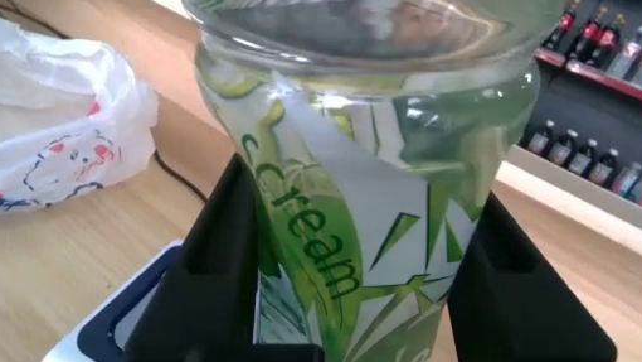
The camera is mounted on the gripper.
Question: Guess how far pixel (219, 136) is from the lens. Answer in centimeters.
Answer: approx. 62.3 cm

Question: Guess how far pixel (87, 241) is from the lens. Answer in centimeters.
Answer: approx. 34.1 cm

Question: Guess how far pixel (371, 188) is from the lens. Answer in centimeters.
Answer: approx. 7.4 cm

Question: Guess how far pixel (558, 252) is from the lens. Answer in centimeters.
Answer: approx. 47.3 cm

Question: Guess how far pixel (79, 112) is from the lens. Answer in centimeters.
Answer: approx. 48.6 cm

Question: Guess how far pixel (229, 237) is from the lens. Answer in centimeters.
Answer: approx. 8.7 cm

